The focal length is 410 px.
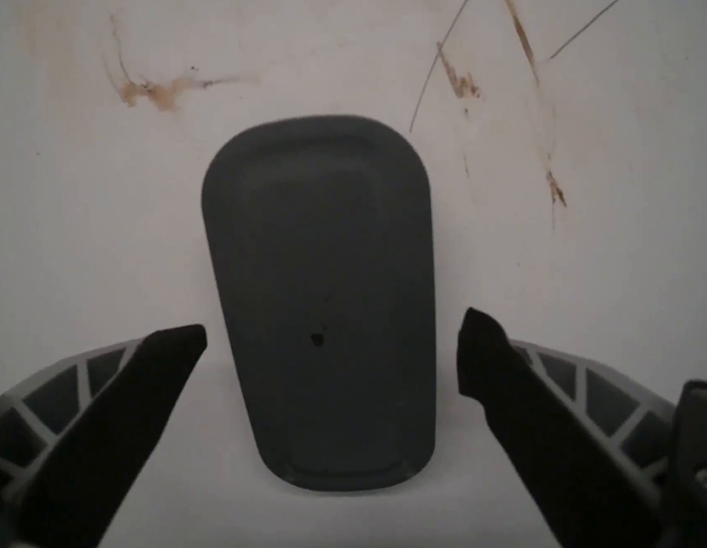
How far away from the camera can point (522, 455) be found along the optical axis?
0.09 m

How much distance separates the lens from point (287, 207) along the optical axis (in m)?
0.10

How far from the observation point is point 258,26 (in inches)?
3.92

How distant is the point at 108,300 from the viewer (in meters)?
0.14

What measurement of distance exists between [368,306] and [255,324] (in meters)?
0.03

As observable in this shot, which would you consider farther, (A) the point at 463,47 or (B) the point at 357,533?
(B) the point at 357,533

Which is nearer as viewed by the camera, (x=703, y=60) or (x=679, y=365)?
(x=703, y=60)

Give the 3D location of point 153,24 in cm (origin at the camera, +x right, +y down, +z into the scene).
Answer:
(-5.6, -6.9, 9.8)

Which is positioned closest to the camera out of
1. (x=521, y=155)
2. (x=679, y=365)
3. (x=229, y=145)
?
(x=229, y=145)

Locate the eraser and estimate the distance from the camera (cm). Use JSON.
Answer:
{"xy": [319, 304], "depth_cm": 11.0}

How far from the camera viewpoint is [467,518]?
18.7cm

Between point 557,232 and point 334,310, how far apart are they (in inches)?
2.96

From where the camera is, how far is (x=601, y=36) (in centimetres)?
10.1

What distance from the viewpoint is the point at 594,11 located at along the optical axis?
0.10 meters

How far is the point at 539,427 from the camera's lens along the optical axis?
0.08 metres

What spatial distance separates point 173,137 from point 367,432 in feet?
0.36

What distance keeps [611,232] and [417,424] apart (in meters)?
0.09

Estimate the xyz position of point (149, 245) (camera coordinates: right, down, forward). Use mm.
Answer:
(-66, -9, 127)
